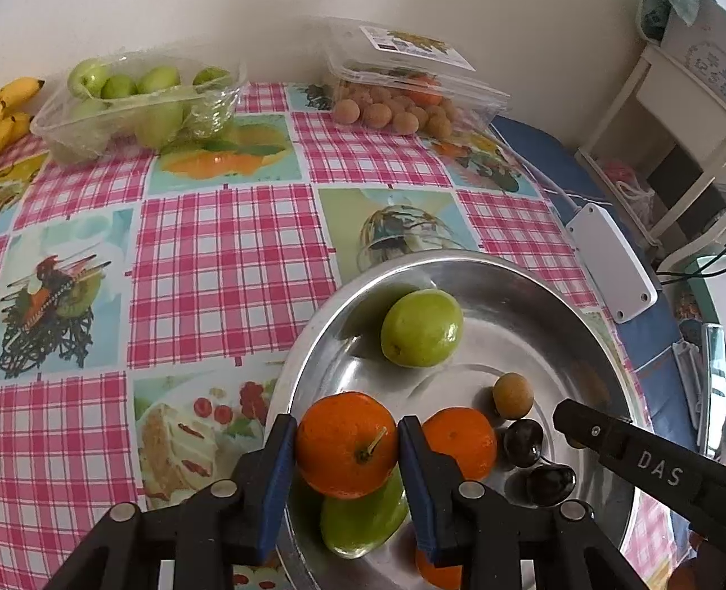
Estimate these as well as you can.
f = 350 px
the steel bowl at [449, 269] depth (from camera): 0.199 m
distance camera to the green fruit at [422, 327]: 0.167 m
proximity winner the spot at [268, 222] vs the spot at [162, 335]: The spot at [162, 335]
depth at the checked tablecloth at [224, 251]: 0.199 m
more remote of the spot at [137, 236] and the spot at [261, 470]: The spot at [137, 236]
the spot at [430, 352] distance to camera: 0.167 m
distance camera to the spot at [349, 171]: 0.263 m
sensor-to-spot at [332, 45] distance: 0.257 m
